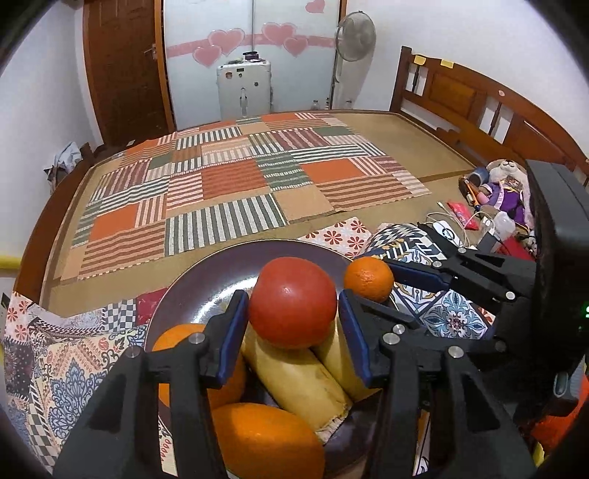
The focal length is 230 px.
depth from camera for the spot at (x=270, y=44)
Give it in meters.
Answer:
About 1.332 meters.
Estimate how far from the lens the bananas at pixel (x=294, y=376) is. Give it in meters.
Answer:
About 0.110 meters.
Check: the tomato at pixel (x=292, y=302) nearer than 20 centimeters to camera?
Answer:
Yes.
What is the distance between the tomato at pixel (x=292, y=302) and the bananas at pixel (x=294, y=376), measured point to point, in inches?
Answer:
About 2.0 inches.
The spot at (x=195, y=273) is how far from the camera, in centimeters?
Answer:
About 17.9 centimeters.
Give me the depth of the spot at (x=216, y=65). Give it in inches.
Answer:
About 52.1 inches.
